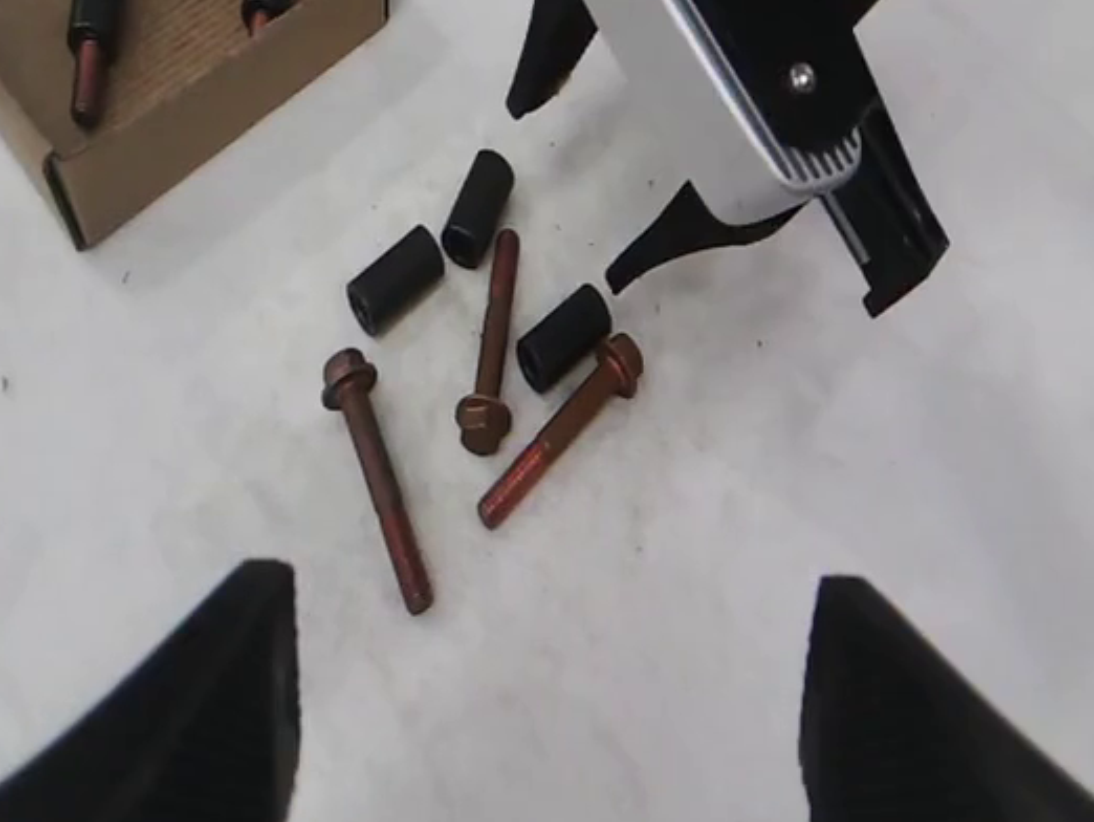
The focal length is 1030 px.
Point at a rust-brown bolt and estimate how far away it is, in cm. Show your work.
Pixel: (617, 376)
Edge pixels: (494, 528), (636, 346)
Size in the image = sqrt((636 - 494)^2 + (528 - 346)^2) = 231 px
Actual size: about 7.0 cm
Depth = focal length * actual size / size in the image = 1030 * 7.0 / 231 = 31.2 cm
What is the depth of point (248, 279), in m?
0.326
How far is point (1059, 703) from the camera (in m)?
0.281
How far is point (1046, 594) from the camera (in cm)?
29.5
